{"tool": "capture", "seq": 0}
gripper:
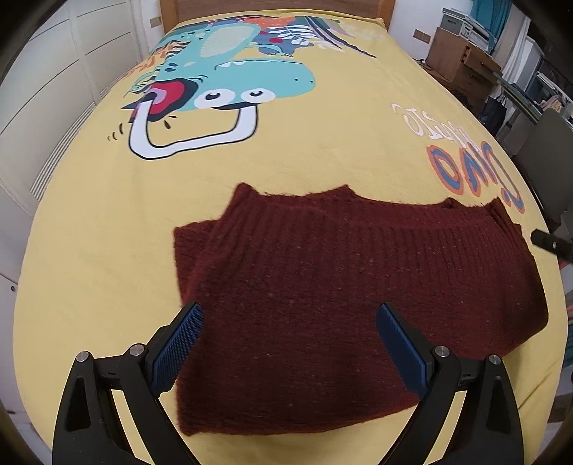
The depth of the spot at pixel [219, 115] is 32.3 cm.
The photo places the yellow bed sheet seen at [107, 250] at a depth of 21.2 cm.
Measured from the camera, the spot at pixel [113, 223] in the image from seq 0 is 22.9 cm away.
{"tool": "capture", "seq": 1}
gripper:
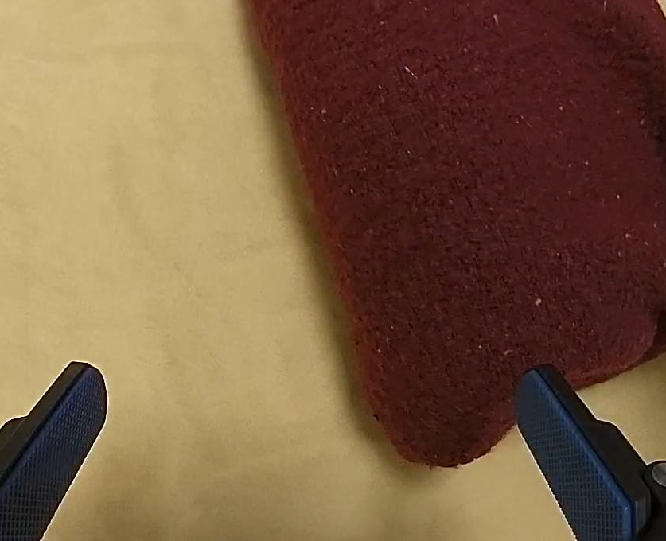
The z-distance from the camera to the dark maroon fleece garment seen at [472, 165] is 15.7 cm.
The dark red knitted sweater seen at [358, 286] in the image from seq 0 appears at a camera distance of 19.1 cm.
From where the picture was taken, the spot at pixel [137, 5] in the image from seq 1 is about 19.6 cm away.
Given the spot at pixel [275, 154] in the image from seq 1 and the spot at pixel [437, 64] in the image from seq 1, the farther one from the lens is the spot at pixel [275, 154] in the image from seq 1.
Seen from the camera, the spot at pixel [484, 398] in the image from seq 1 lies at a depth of 15.5 cm.
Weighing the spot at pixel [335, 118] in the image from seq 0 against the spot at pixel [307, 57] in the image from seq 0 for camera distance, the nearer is the spot at pixel [335, 118] in the image from seq 0.
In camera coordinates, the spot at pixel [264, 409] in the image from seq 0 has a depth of 13.3 cm.
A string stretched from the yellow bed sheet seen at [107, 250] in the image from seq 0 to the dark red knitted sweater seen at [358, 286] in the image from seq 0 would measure 29.7 cm.
